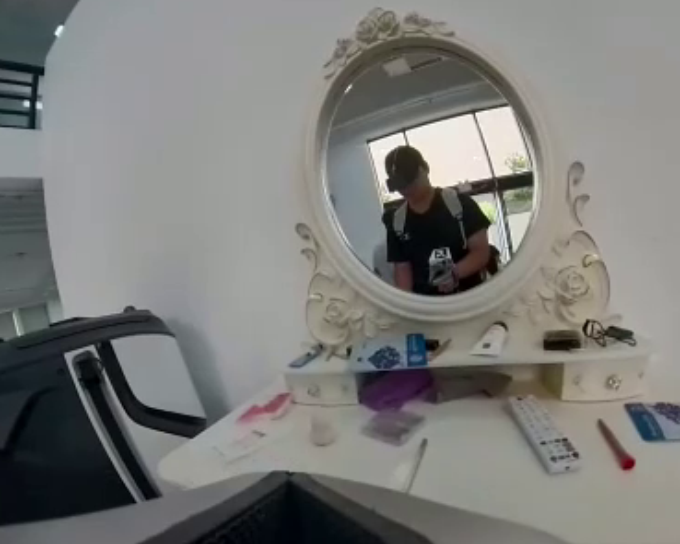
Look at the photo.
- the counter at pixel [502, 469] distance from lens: 28.1 cm
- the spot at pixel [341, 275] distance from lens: 64.8 cm
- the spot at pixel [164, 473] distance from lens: 33.7 cm
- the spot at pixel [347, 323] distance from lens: 64.3 cm
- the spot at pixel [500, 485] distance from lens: 25.4 cm
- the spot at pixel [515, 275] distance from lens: 53.0 cm
